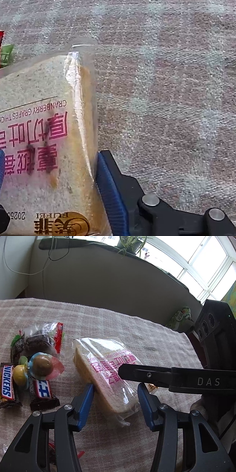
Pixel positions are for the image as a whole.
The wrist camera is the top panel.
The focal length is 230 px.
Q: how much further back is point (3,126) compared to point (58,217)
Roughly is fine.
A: 25 mm
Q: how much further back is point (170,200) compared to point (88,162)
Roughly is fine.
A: 21 mm
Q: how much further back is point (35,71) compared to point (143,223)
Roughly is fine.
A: 55 mm
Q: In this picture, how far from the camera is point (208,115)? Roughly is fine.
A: 134 mm
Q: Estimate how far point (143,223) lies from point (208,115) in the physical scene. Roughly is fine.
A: 82 mm
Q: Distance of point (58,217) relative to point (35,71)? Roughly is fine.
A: 85 mm
